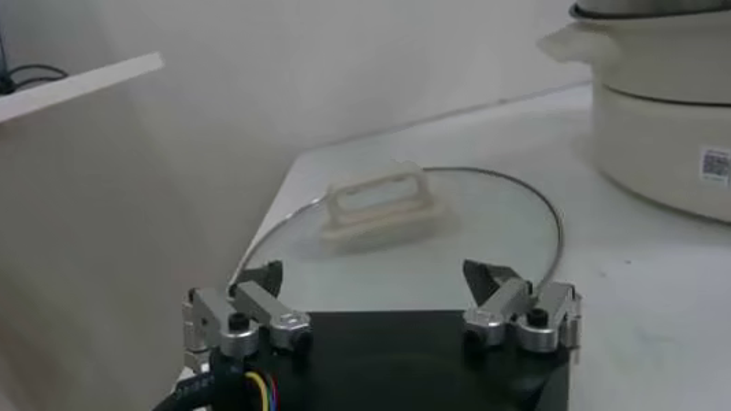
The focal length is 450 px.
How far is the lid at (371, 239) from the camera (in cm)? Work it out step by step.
Real size ≈ 29.5 cm
Opposite edges: (257, 241), (561, 236)
Apparent size = √((561 - 257)² + (241 - 236)²) = 304 px
Depth = focal length × real size / apparent size = 450 × 29.5 / 304 = 43.7 cm
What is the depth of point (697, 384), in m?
0.218
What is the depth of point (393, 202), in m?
0.398
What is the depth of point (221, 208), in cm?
80.5
